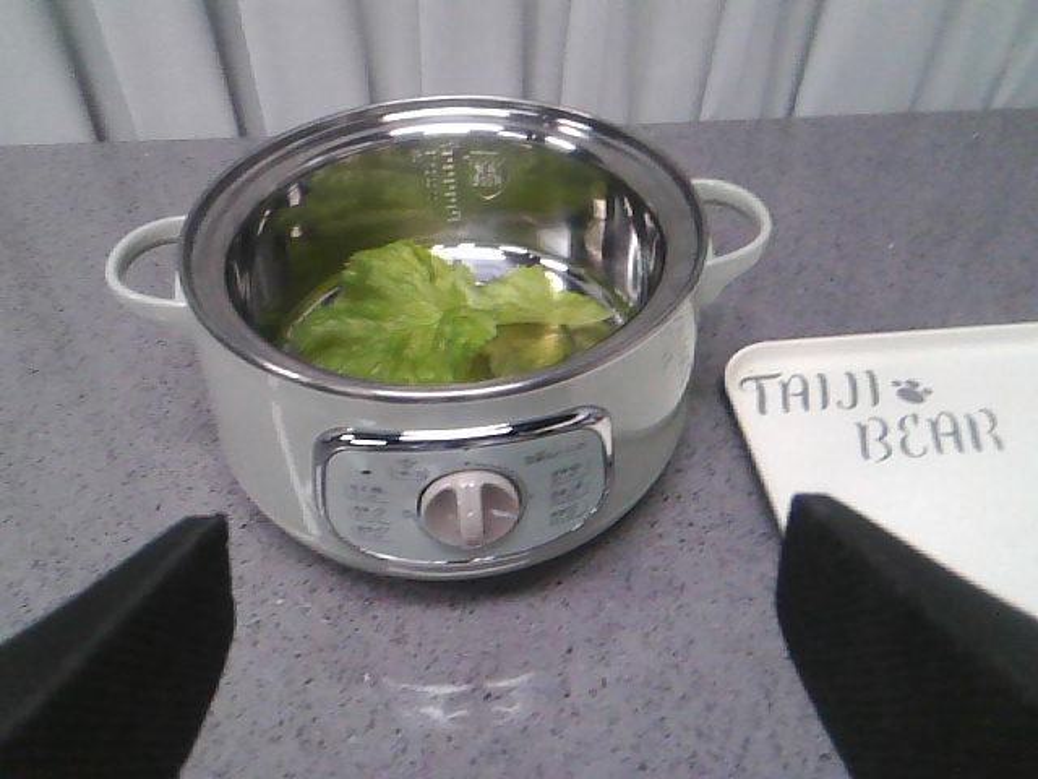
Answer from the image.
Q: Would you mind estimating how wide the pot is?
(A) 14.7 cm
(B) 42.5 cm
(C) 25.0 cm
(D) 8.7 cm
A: C
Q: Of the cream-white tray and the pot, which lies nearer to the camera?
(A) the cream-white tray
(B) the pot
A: B
